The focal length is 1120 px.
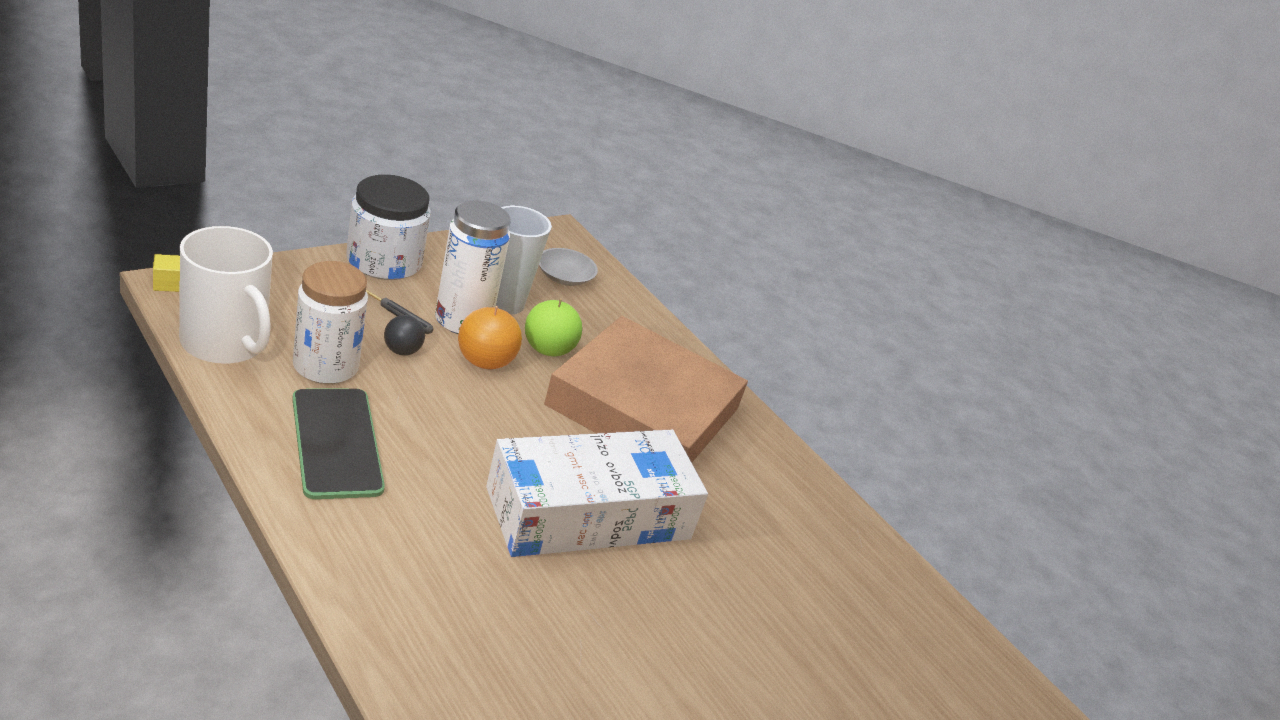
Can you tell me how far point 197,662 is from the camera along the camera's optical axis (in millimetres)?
1634

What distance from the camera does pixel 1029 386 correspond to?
2842 mm

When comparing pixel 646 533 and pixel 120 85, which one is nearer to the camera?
pixel 646 533

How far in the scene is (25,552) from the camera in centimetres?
171.2

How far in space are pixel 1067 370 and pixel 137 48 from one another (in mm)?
2364

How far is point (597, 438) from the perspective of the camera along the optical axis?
3.501 feet

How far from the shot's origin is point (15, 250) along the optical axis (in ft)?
7.495

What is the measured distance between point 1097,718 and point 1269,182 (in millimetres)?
2278

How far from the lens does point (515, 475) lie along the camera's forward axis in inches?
39.31

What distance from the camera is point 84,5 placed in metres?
2.813

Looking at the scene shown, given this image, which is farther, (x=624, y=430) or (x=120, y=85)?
(x=120, y=85)

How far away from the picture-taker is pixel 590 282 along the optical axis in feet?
4.606

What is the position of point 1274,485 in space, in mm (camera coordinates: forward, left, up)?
(2751, -1553, -307)

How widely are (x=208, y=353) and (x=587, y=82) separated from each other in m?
2.768

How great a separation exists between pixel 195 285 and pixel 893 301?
2250 millimetres

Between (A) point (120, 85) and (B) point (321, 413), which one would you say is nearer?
(B) point (321, 413)

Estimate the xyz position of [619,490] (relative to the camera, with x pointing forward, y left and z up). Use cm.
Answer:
(101.6, 1.9, -11.8)
